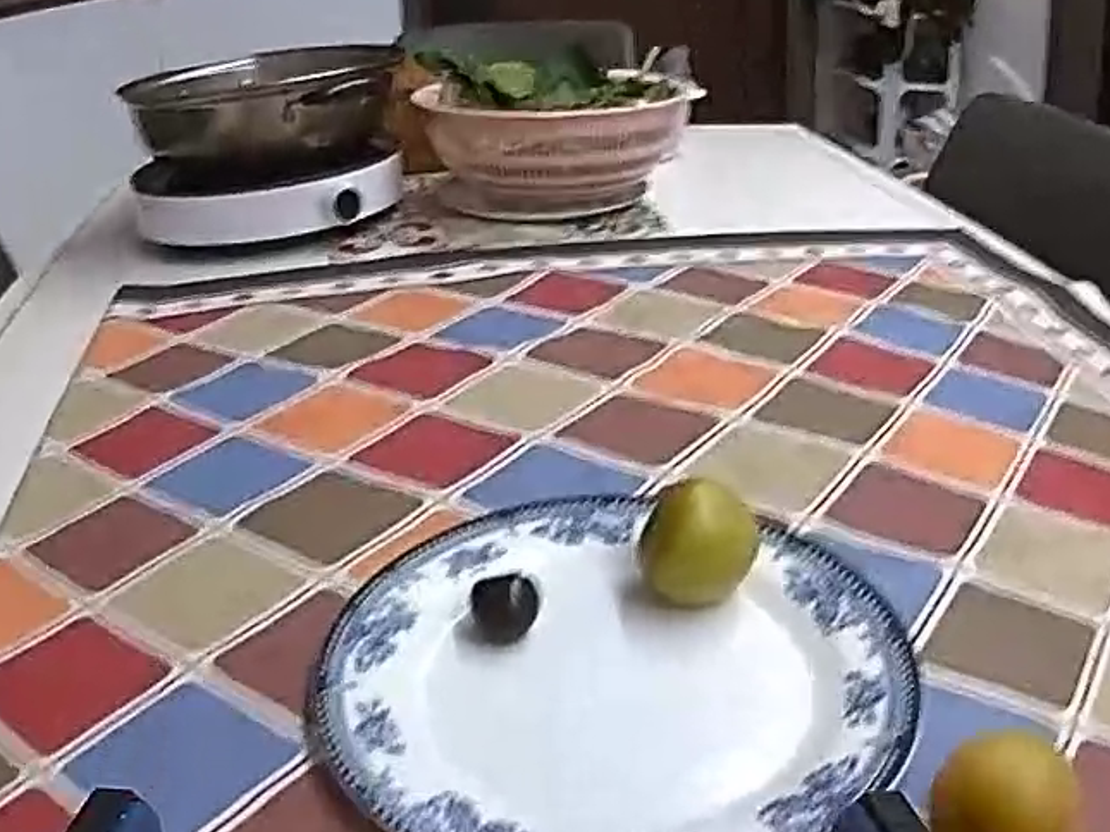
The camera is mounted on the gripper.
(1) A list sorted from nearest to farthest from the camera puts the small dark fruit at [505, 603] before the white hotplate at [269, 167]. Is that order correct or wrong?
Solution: Correct
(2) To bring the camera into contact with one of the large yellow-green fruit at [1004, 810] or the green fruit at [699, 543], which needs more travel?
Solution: The green fruit
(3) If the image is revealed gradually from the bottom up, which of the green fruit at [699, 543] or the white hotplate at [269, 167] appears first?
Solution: The green fruit
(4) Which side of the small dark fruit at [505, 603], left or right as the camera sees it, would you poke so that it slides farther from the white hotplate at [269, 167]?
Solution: Left
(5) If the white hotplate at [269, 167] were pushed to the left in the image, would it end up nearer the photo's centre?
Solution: No
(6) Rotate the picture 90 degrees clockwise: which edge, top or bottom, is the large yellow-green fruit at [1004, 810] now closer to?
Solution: Bottom
